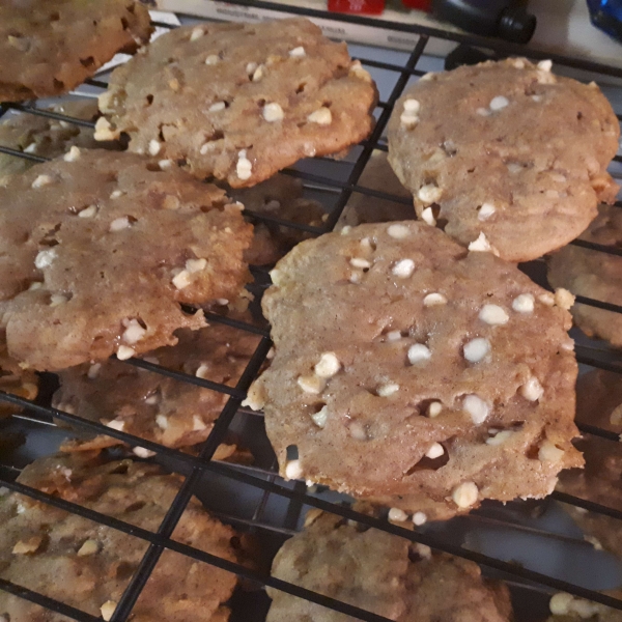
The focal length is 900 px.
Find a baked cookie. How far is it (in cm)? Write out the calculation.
Pixel: (418, 370)
Edges: (262, 302), (580, 454)
Apparent size = √((580 − 262)² + (454 − 302)²) = 352 px
True size ≈ 9.0 cm
Depth = focal length × true size ÷ apparent size = 900 × 9.0 ÷ 352 = 23.0 cm
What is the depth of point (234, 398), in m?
0.241
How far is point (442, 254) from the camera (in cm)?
24.5
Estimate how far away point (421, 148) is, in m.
0.259
